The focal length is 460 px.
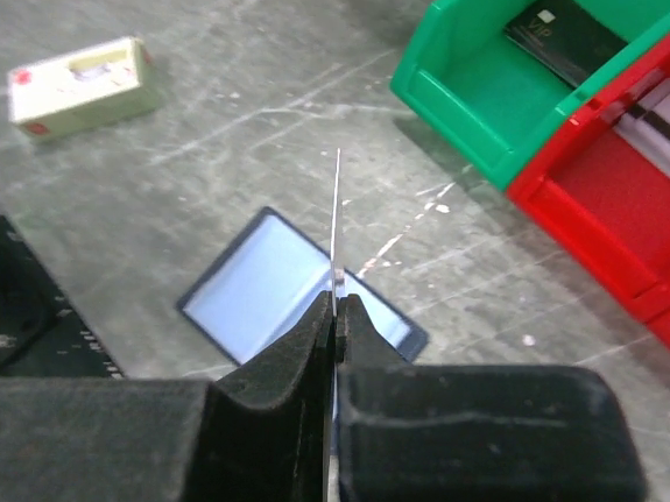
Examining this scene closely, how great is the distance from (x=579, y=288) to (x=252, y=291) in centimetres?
23.4

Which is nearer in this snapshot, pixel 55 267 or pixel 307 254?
pixel 307 254

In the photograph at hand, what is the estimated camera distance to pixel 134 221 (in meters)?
0.38

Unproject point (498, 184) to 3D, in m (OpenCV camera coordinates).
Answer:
(0.113, -0.046, 0.312)

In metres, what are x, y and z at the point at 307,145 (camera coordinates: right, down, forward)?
(-0.023, -0.087, 0.376)

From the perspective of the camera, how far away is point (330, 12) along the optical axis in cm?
41.2

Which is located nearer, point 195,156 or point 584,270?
point 584,270

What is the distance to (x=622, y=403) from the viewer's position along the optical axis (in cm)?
28.8

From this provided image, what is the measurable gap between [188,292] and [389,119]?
209 millimetres

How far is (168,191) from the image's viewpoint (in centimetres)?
38.3

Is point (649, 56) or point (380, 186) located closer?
point (649, 56)

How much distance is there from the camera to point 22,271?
1.224 feet

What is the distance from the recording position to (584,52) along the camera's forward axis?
1.134ft

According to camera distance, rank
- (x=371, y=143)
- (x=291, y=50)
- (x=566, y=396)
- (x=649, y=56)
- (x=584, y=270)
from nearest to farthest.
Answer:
(x=566, y=396), (x=649, y=56), (x=584, y=270), (x=371, y=143), (x=291, y=50)

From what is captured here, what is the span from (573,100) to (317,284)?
0.679 ft

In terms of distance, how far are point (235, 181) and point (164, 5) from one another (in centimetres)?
20.9

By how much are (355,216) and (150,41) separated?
266 millimetres

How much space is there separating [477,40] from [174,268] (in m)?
0.30

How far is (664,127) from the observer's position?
0.32 m

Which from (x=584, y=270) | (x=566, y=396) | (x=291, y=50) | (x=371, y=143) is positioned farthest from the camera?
(x=291, y=50)

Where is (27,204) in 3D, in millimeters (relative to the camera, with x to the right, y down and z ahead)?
(-263, -40, 400)

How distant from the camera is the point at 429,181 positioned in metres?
0.35

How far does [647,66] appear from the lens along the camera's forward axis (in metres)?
0.27
